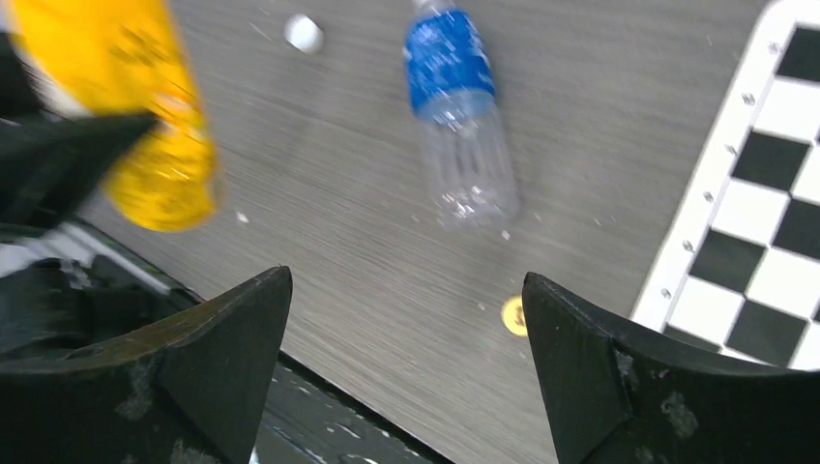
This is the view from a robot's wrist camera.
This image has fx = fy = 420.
If the camera were pointing due south, would the white cap at (x=303, y=33) be east or west of the bottle at (x=451, y=87)?
=> east
To keep a tool well away from the white cap at (x=303, y=33), on which side of the bottle at (x=451, y=87) should it wait, right or left in the image?
=> right
